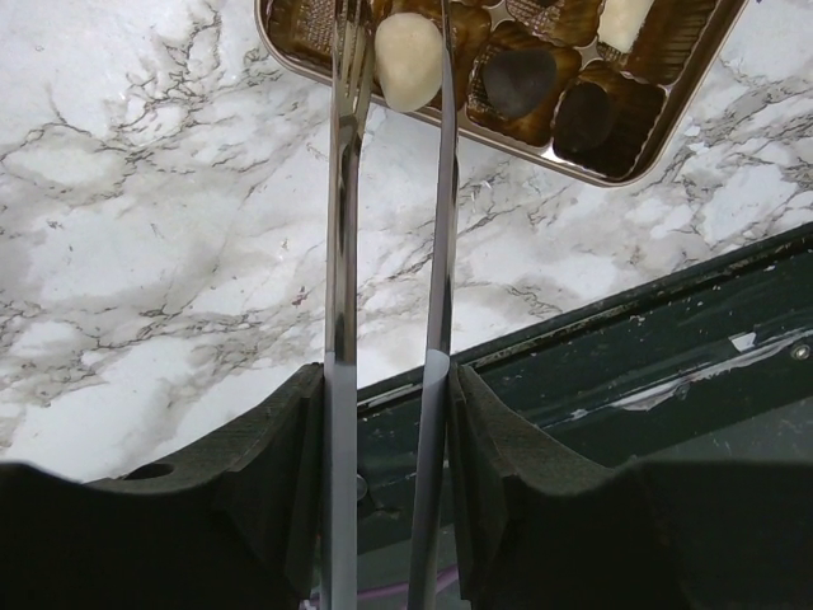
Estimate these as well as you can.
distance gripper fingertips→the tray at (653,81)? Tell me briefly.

The tray at (653,81) sits 18.4 cm from the gripper's fingertips.

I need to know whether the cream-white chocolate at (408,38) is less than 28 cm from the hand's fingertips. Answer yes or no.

Yes

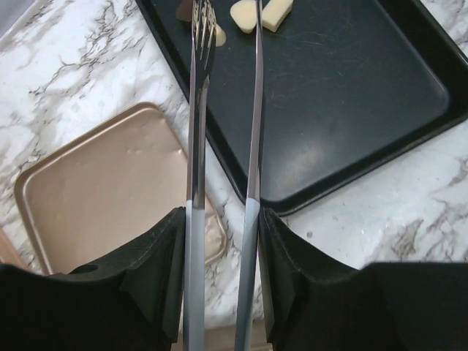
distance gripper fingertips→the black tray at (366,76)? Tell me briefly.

The black tray at (366,76) sits 23.2 cm from the gripper's fingertips.

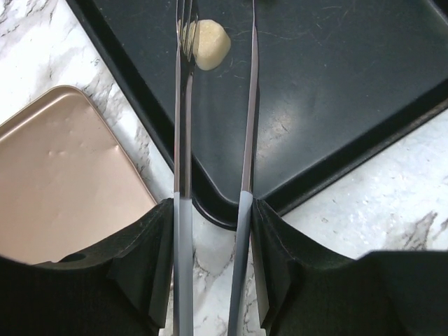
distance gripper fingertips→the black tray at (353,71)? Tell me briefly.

The black tray at (353,71) sits 14.8 cm from the gripper's fingertips.

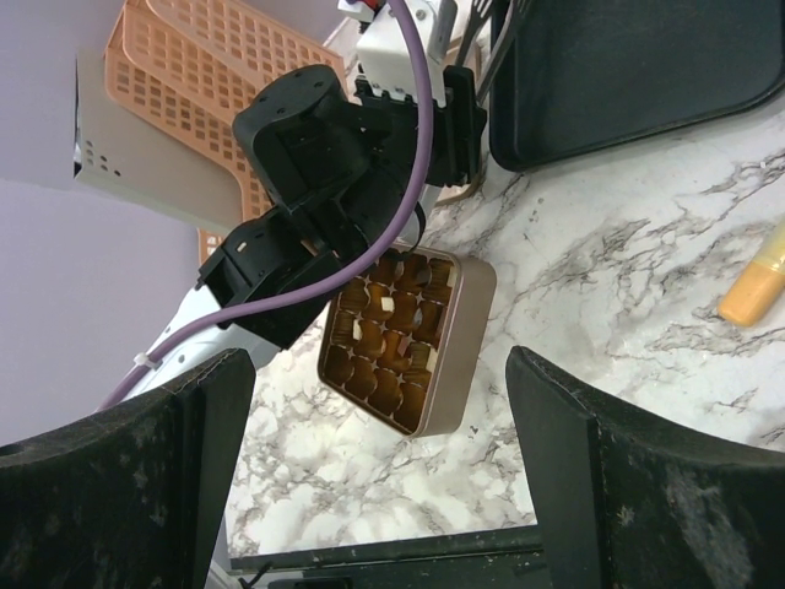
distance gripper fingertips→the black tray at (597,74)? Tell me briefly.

The black tray at (597,74) sits 39.2 cm from the gripper's fingertips.

